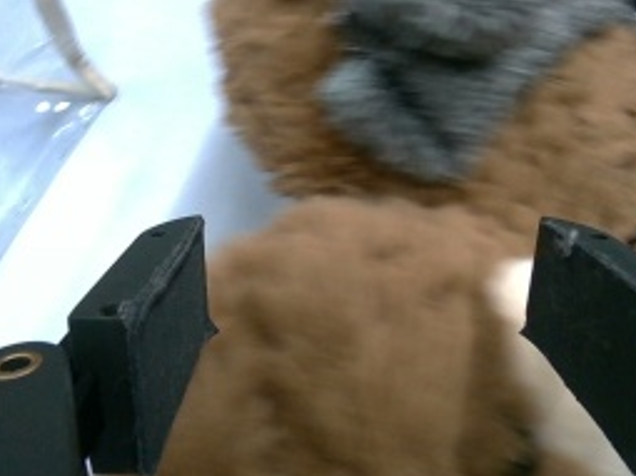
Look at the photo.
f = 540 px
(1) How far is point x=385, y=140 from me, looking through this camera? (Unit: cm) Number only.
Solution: 16.8
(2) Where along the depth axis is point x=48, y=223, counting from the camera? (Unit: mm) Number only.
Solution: 261
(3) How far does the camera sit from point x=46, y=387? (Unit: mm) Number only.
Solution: 59
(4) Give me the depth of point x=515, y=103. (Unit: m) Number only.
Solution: 0.167
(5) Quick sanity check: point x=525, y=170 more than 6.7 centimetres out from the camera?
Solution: yes
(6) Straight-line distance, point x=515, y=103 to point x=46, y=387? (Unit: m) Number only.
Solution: 0.152
